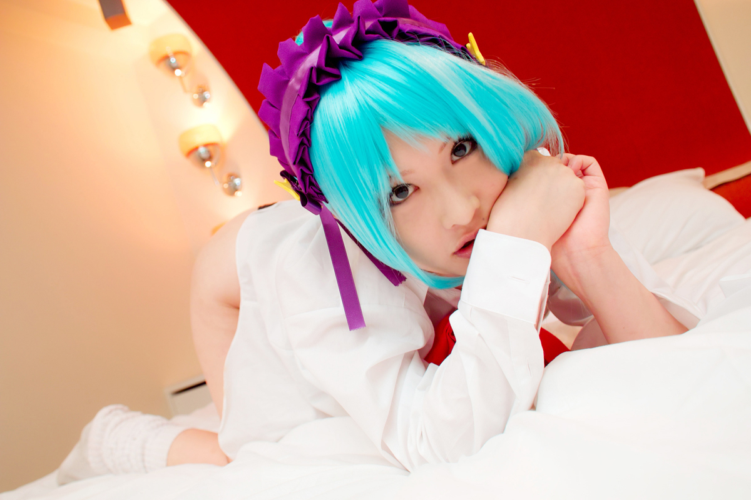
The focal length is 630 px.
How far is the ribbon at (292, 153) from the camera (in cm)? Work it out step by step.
Edge pixels: (458, 42), (351, 329)
Real size ≈ 28.8 cm
Apparent size = √((458 − 351)² + (329 − 42)²) = 306 px
Distance from the camera = focal length × real size / apparent size = 630 × 28.8 / 306 = 59.3 cm
